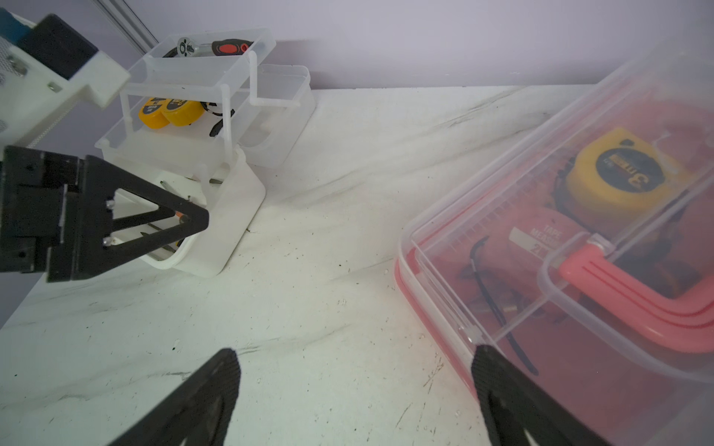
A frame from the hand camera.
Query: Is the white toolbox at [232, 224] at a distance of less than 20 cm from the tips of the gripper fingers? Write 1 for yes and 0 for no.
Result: 0
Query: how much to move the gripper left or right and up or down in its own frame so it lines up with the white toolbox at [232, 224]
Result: 16.0 cm to the left, 6.1 cm down
